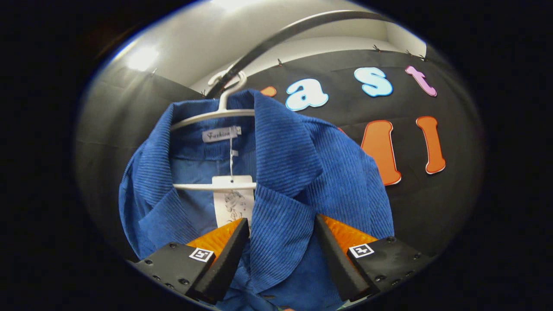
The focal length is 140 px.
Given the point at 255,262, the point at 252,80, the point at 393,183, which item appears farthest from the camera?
the point at 252,80

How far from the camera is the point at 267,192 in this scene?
4.78 inches

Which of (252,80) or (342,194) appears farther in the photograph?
(252,80)

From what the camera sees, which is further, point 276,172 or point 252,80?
point 252,80

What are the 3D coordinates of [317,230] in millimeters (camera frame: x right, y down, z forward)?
(40, 82, 118)

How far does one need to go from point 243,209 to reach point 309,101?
2.325 feet

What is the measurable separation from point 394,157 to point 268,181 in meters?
0.596

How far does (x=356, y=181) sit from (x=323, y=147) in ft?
0.194

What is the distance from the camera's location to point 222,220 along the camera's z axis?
15.4cm

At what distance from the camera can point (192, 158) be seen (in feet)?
0.543

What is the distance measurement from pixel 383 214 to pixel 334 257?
4.24 inches

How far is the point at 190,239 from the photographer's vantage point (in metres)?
0.115

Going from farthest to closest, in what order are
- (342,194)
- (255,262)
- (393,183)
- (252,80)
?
(252,80), (393,183), (342,194), (255,262)

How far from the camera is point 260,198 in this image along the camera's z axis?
0.121 metres

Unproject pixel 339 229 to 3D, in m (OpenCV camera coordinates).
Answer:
(0.054, 0.071, 0.098)

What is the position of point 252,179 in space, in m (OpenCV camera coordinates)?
(-0.031, 0.029, 0.164)

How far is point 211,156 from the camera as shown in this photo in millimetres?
173

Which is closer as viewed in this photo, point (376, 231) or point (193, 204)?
point (376, 231)

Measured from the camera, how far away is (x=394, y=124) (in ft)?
1.457

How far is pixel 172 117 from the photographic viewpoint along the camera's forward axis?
5.54 inches

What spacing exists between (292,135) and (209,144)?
0.116m

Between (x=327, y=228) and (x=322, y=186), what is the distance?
52mm

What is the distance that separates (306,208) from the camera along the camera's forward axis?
0.129 metres
